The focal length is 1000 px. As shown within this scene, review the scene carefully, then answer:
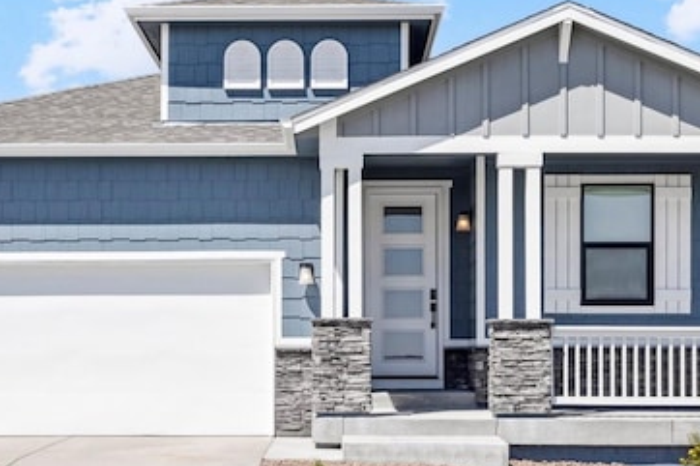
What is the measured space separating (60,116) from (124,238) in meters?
2.39

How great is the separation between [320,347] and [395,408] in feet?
4.36

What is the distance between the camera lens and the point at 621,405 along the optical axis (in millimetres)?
11404

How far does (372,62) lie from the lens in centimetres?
1430

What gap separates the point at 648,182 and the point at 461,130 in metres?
3.11

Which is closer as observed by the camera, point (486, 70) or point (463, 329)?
point (486, 70)

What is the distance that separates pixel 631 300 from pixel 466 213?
237 cm

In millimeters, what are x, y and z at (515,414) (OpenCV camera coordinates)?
(1788, 1971, 10981)

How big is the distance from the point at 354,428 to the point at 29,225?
4.99m

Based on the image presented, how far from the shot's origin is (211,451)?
438 inches

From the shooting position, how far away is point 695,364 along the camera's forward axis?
11.4m

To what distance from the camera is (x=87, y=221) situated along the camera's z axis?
12638mm

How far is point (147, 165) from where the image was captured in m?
12.7

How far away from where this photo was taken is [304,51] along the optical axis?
14.2m

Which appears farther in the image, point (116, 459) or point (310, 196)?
point (310, 196)

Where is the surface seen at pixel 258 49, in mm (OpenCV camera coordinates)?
(-1306, -2608, 14202)

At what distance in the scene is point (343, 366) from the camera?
11053 mm

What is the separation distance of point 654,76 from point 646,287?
2889 millimetres

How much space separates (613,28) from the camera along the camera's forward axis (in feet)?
36.4

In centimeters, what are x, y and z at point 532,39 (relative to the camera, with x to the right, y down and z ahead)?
(202, -214, 1122)
